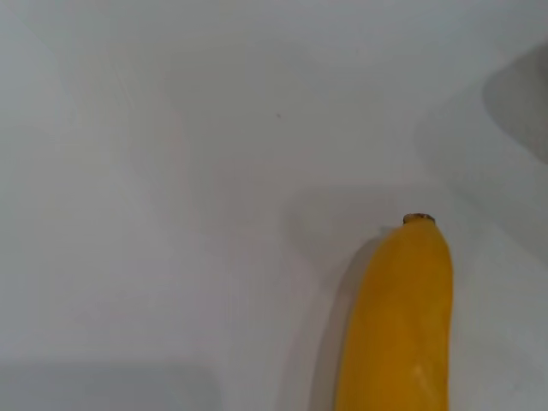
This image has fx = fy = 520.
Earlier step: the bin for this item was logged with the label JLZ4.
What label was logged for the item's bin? JLZ4
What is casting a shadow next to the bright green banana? The banana is yellow rather than green, and it casts the shadow beside itself.
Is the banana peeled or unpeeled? The part of the banana in view looks unpeeled.
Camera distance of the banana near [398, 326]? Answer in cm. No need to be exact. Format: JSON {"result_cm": 19}
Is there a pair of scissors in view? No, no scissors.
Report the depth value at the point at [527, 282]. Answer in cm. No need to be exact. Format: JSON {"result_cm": 26}
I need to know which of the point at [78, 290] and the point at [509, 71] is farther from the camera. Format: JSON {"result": "point at [509, 71]"}
